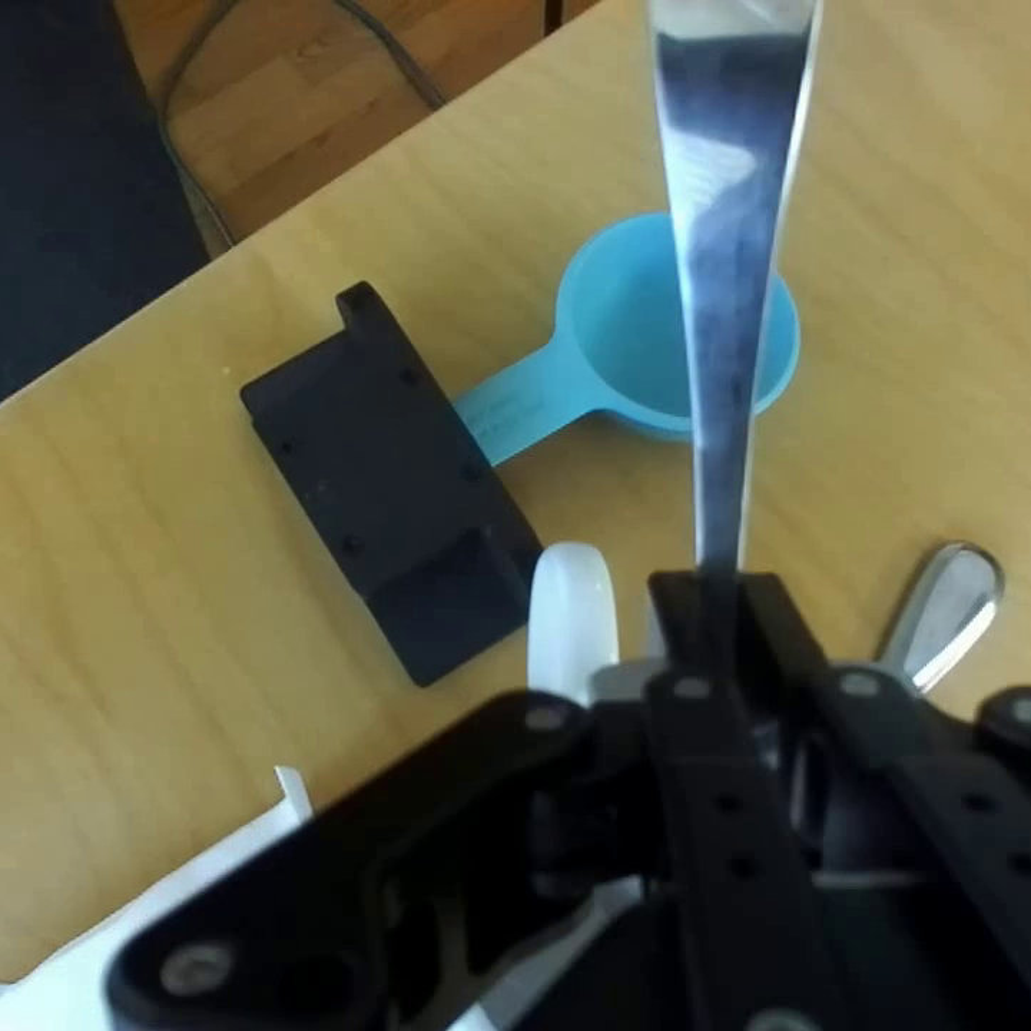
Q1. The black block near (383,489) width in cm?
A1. 4.5 centimeters

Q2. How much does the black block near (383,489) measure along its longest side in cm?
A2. 9.9 centimeters

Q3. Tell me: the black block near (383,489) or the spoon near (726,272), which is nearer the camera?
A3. the spoon

